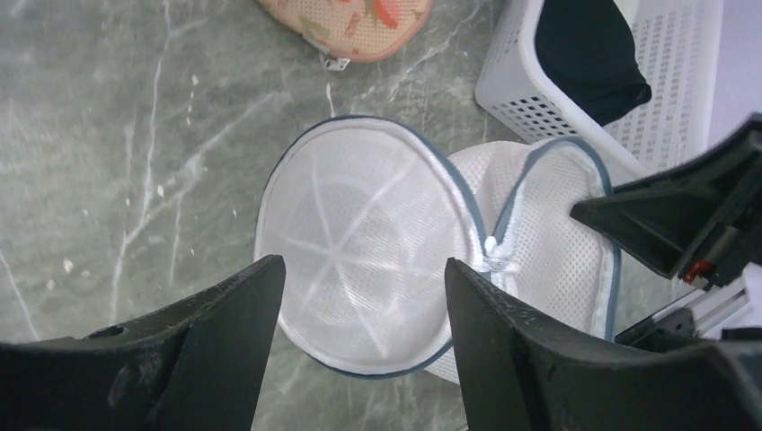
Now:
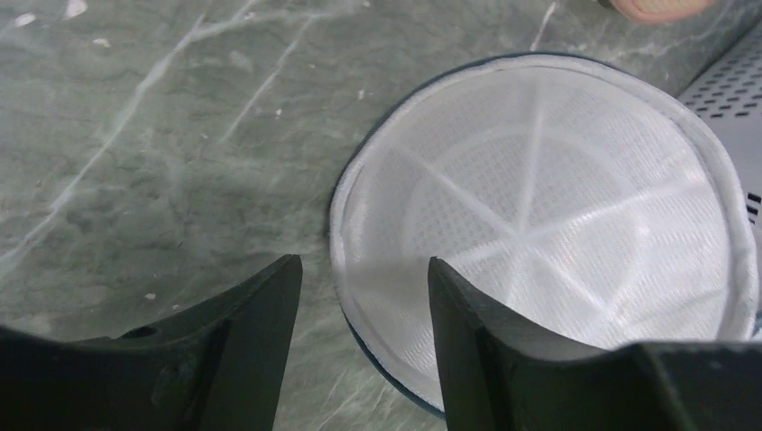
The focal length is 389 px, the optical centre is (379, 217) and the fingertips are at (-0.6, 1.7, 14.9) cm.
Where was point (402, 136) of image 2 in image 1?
[268, 219]
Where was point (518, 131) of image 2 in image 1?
[308, 190]
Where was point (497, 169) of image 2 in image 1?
[309, 218]
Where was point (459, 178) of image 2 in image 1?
[296, 234]
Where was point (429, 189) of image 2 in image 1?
[288, 249]
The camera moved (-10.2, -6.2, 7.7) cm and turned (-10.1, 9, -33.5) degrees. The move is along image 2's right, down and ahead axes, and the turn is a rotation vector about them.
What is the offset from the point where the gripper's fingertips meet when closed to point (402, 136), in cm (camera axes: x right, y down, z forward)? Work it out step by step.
Same point in image 1: (268, 219)
Lens distortion: small
With the camera's turn undone = (268, 219) rotated by (10.1, -9, 33.5) degrees = (237, 66)
Parallax in x = 237 − 402 = -165 px
Pixels from centre = 237 − 379 = -142 px
Depth = (focal length × move right − pixels from centre × move ahead) ÷ parallax = (389 × (-10.2) − (-142) × 7.7) ÷ (-165) = (-3967.8 − (-1093.4)) ÷ (-165) = -2874.4 ÷ (-165) = 17.4 cm
Right of the camera = (x − centre x) × depth ÷ focal length = (402 − 379) × 17.4 ÷ 389 = 1.0 cm
Down from the camera = (y − centre y) × depth ÷ focal length = (136 − 217) × 17.4 ÷ 389 = -3.6 cm
From the fingertips = (right, down, depth) − fingertips = (1.0, -3.6, 17.4) − (-0.6, 1.7, 14.9) = (1.6, -5.3, 2.5) cm
Between the fingers? no
